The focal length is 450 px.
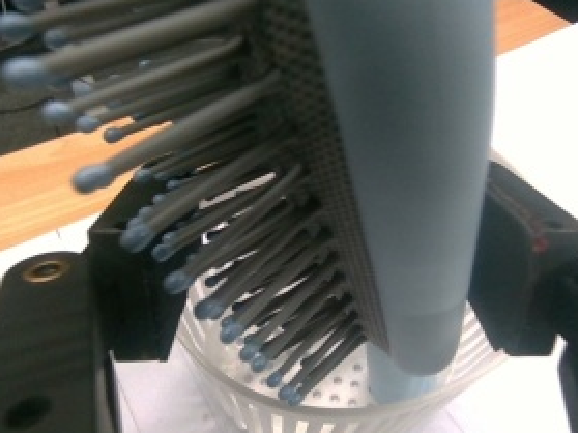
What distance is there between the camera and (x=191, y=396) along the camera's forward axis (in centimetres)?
20.5

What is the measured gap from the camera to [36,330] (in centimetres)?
6.4

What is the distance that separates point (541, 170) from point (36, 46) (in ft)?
5.26

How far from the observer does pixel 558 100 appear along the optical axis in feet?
1.18

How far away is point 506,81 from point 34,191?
0.37 m

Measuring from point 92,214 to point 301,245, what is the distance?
237 mm

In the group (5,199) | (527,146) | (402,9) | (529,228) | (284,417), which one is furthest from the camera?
(527,146)

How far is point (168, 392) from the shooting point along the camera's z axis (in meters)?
0.21

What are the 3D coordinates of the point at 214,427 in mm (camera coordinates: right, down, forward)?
(-33, 93, 198)

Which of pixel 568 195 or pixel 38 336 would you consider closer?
pixel 38 336

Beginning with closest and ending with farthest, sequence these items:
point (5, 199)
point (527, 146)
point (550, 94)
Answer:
point (5, 199)
point (527, 146)
point (550, 94)

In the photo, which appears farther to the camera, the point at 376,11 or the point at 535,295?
the point at 535,295

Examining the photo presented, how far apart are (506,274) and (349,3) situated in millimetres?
63

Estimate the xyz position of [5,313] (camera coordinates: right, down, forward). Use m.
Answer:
(-0.042, 0.014, 0.067)

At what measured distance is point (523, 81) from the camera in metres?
0.37

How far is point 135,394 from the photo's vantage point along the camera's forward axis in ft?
0.67

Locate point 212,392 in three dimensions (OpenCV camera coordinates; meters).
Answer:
(-0.035, 0.081, 0.207)

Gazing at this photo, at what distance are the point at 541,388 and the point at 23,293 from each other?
230mm

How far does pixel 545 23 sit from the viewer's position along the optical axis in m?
0.45

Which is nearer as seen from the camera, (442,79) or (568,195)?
(442,79)

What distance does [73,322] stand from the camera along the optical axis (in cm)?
6.5

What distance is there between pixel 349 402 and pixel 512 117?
0.26 metres

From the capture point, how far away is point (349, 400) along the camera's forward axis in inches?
8.00
